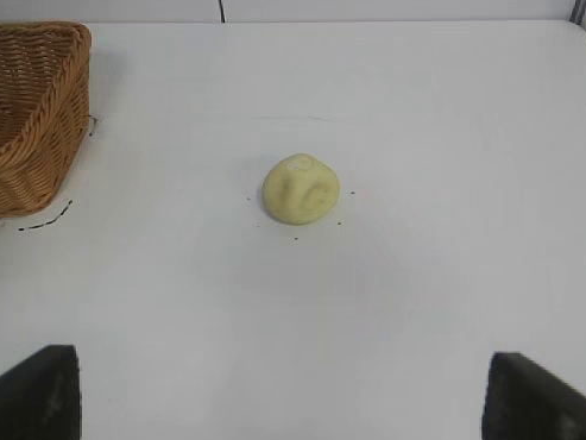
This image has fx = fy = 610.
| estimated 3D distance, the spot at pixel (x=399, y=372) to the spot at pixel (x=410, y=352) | 1.7 centimeters |
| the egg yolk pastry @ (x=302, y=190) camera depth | 47.1 centimeters |
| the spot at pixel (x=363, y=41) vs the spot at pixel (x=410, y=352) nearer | The spot at pixel (x=410, y=352) |
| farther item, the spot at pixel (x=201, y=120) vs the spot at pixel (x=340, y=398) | The spot at pixel (x=201, y=120) |
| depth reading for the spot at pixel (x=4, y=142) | 56.1 centimeters |
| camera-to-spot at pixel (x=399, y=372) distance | 39.5 centimeters |
